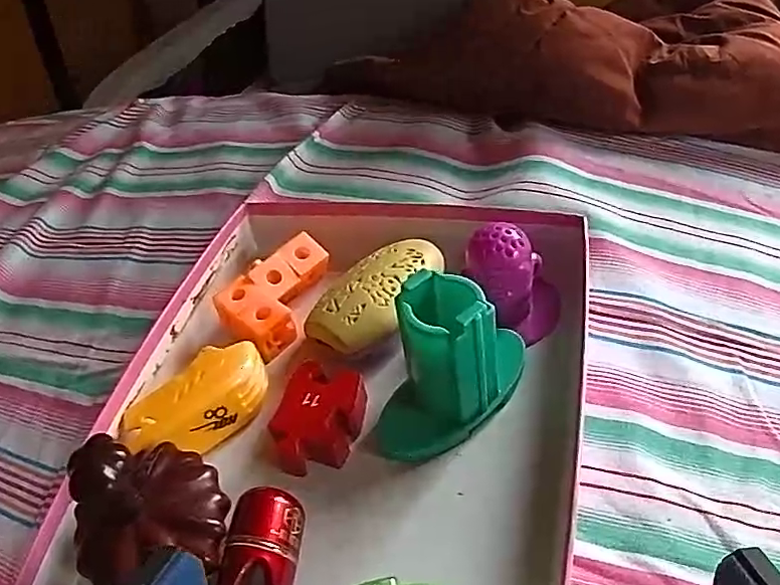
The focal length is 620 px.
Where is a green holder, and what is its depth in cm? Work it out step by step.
Location: (448, 366)
Endpoints: (439, 455), (469, 278)
Span in the image = √((469 − 439)² + (455 − 278)²) = 180 px
Physical span ≈ 6.9 cm
Depth = focal length × physical span / span in the image = 620 × 6.9 / 180 = 23.8 cm
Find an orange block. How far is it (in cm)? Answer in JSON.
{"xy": [272, 290], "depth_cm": 28.3}
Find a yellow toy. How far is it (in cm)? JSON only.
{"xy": [202, 406], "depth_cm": 23.1}
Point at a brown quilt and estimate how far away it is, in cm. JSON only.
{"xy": [745, 39], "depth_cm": 38.2}
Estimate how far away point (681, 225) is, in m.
0.339
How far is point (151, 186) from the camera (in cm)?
41.2
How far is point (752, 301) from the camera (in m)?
0.299
